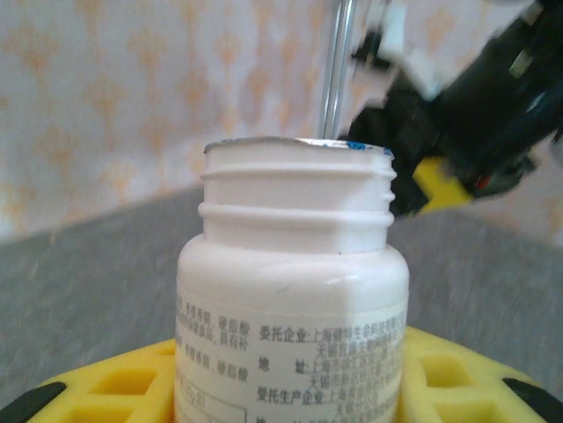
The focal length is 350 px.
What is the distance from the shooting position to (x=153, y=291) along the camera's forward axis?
38.0 centimetres

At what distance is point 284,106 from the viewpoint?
735mm

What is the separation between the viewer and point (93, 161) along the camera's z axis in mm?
514

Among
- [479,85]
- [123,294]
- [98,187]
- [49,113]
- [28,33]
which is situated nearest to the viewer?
[479,85]

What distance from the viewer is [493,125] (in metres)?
0.168

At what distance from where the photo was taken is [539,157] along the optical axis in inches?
21.63

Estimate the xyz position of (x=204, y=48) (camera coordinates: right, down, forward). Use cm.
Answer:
(-11.9, -26.8, 56.3)

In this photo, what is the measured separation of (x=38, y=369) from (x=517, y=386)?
0.350 meters

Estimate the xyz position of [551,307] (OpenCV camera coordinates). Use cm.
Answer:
(31.9, 11.1, 40.0)

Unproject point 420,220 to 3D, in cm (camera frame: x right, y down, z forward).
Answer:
(23.4, 1.4, 56.2)

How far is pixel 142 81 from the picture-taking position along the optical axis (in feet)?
1.699

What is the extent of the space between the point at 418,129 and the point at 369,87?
2.022 feet

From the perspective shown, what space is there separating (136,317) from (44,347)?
8.0 cm

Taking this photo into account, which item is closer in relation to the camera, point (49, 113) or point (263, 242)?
point (263, 242)

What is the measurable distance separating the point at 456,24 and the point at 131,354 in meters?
0.704

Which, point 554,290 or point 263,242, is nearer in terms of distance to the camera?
point 263,242

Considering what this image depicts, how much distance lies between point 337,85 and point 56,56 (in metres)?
0.545

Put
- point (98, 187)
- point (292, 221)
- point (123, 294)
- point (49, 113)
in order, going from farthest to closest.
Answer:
point (98, 187)
point (49, 113)
point (123, 294)
point (292, 221)

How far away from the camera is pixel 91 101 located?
48.1cm

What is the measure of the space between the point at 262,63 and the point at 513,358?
58.9 cm

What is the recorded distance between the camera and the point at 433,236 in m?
0.522

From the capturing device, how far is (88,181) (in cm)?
51.9

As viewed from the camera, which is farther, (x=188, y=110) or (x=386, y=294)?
(x=188, y=110)
